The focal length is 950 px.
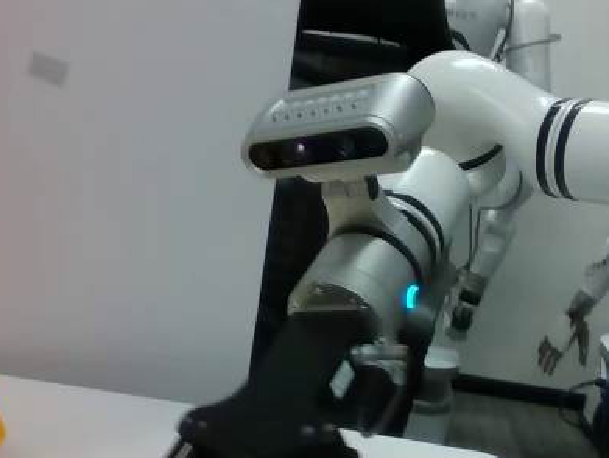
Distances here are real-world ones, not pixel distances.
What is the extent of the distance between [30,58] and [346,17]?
1.10 m

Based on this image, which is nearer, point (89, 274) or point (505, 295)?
point (89, 274)

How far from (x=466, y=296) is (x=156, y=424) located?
163.2 cm

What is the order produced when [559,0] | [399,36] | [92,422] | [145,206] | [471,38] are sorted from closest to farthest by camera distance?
[92,422] → [145,206] → [399,36] → [471,38] → [559,0]

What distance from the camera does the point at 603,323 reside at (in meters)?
2.75

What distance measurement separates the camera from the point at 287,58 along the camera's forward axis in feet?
2.65

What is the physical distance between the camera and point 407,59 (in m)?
1.81

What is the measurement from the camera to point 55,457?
68.5 cm

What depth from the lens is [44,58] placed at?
79.0cm

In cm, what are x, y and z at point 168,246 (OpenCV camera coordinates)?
(-12.0, 1.6, 83.9)

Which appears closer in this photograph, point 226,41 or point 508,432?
point 226,41

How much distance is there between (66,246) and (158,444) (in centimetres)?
20.8

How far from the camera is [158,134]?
813 millimetres

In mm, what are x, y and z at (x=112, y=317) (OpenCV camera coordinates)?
(-172, 79, 851)

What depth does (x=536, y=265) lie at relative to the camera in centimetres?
261.5

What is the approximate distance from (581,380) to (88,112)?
225.3cm

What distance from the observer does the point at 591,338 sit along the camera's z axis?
275.9 centimetres

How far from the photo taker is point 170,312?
854mm

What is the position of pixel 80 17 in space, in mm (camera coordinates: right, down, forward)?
(-181, -170, 784)

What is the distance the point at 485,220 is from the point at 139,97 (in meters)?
1.58

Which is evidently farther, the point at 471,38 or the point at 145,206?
the point at 471,38

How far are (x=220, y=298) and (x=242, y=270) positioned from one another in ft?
0.11

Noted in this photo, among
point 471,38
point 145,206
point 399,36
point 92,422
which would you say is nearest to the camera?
point 92,422
